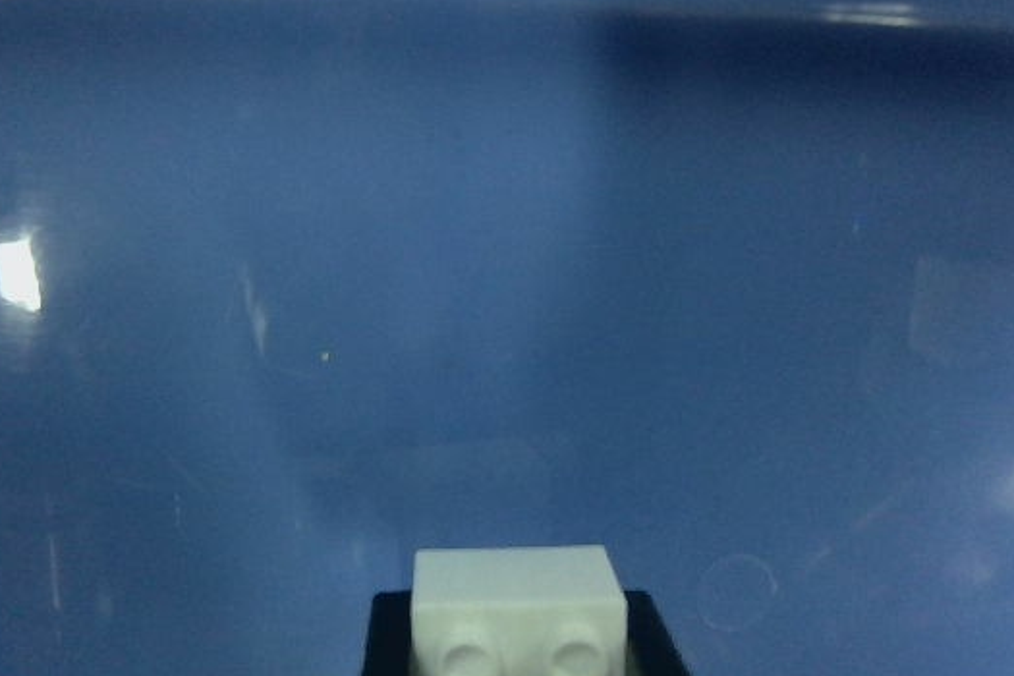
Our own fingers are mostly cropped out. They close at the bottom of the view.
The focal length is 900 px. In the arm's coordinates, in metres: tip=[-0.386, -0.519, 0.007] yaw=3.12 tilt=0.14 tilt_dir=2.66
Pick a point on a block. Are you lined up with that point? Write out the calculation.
Block: at (518, 626)
Where the gripper would land: (509, 647)
Offset right in the picture ≈ -0.003 m
Offset up in the picture ≈ 0.017 m
Picture right, in the arm's axes = (cos(yaw), sin(yaw)) = (cos(3.12), sin(3.12)) = (-1.000, 0.022)
Picture up, in the arm's axes = (-sin(yaw), cos(yaw)) = (-0.022, -1.000)
Move = offset right * picture right + offset up * picture up = -0.003 * (-1.000, 0.022) + 0.017 * (-0.022, -1.000) = (0.003, -0.017) m
Target = tip + move = (-0.386, -0.519) + (0.003, -0.017) = (-0.383, -0.536) m
Distance to move = sqrt(0.003^2 + (-0.017)^2) = 0.017 m
Lined up (within 0.02 m)? 0.017 < 0.02, so yes
